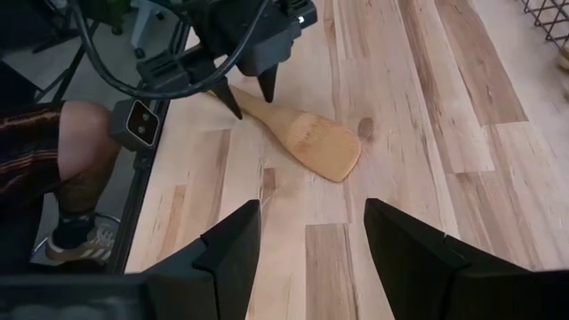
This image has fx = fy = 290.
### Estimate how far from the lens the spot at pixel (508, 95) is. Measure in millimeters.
292 millimeters

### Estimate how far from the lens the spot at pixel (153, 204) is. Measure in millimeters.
312 millimeters

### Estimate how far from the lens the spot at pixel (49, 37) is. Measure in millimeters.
2296 millimeters

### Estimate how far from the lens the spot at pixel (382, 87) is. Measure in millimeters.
329 millimeters

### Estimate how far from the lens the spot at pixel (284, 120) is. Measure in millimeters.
328 millimeters

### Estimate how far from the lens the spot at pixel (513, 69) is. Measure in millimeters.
306 millimeters

